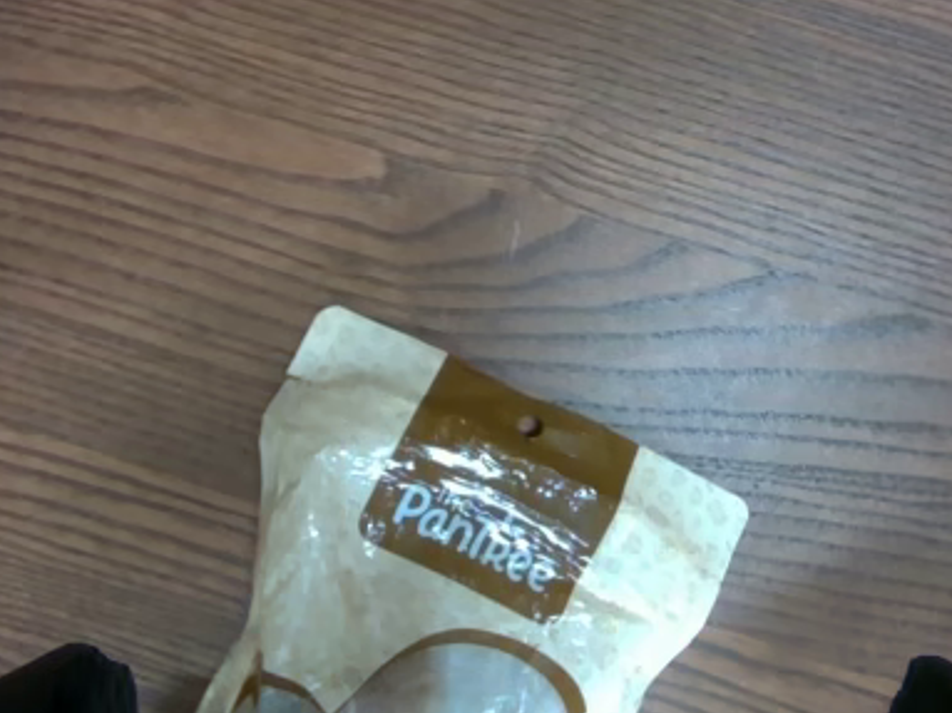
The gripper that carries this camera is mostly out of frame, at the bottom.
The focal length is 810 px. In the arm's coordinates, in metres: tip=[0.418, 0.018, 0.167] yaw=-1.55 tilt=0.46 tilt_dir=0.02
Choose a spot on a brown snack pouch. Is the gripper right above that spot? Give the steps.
Brown snack pouch: pixel (495, 552)
Spot straight below the gripper: (497, 520)
Offset right in the image ≈ 0.000 m
Offset up in the image ≈ -0.010 m
Image right, in the arm's axes = (cos(yaw), sin(yaw)) = (cos(-1.55), sin(-1.55)) = (0.021, -1.000)
Image up, in the arm's axes = (-sin(yaw), cos(yaw)) = (1.000, 0.021)
Move = offset right * image right + offset up * image up = 0.000 * (0.021, -1.000) + (-0.010) * (1.000, 0.021) = (-0.010, 0.000) m
Target = tip + move = (0.418, 0.018) + (-0.010, 0.000) = (0.408, 0.018) m
Distance to move = sqrt((-0.010)^2 + 0.000^2) = 0.010 m
Lined up (within 0.02 m)? 0.010 < 0.02, so yes
